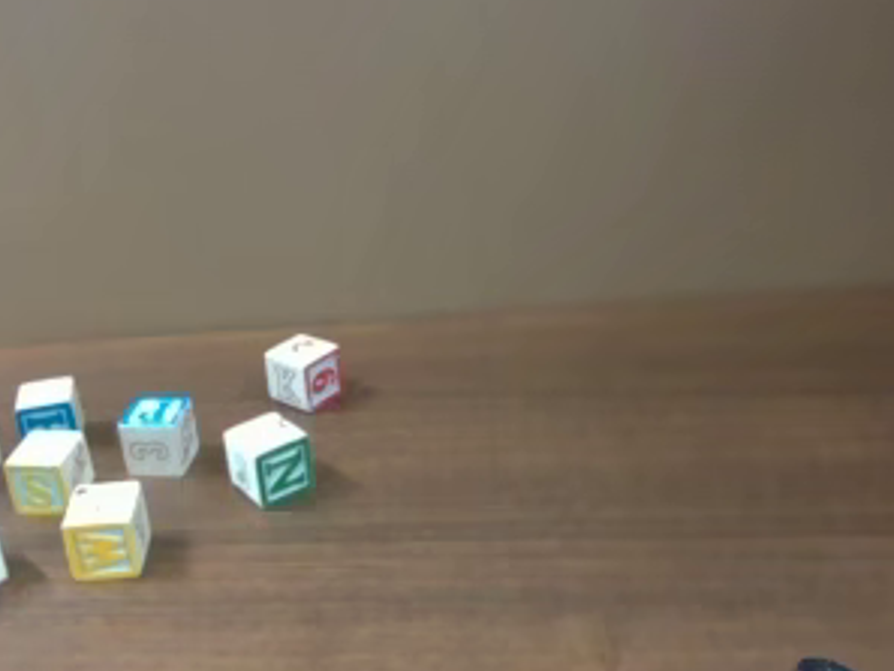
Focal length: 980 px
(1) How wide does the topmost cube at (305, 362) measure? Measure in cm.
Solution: Around 4.1 centimeters across.
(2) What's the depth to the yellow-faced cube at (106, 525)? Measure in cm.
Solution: 40.8 centimeters from the camera.
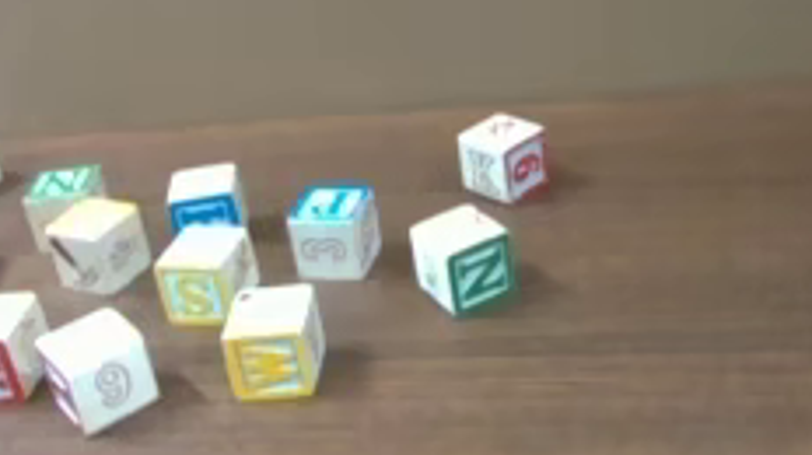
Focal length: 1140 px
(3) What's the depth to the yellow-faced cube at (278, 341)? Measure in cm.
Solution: 40.8 centimeters from the camera.
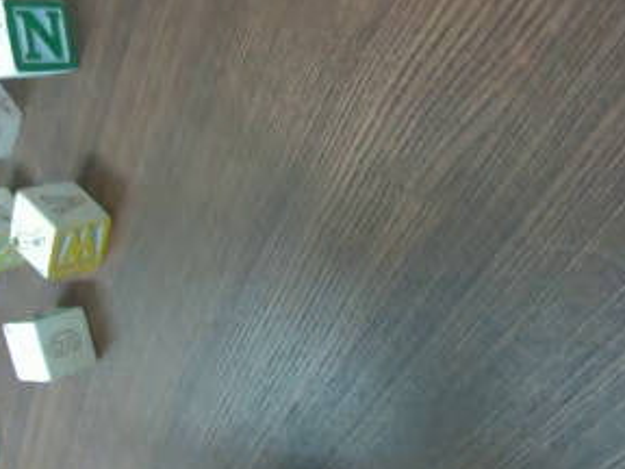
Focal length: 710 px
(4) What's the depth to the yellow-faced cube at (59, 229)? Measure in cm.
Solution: 30.4 centimeters from the camera.
